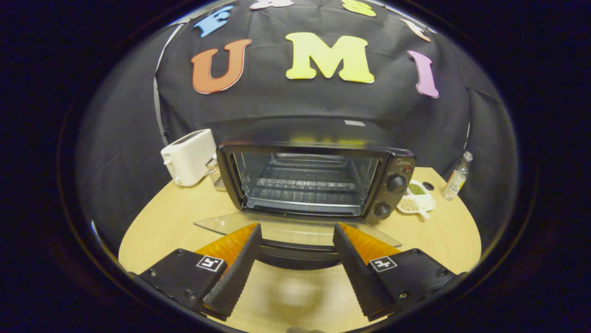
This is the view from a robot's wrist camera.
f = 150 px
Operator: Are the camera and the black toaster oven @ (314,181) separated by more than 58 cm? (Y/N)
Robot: N.
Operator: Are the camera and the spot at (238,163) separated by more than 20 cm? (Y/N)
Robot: Y.
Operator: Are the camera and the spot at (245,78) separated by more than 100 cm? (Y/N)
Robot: N.
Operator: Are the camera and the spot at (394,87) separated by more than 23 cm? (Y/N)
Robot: Y.
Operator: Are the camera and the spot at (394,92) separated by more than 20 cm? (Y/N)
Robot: Y.
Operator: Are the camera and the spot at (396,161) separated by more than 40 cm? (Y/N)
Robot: N.
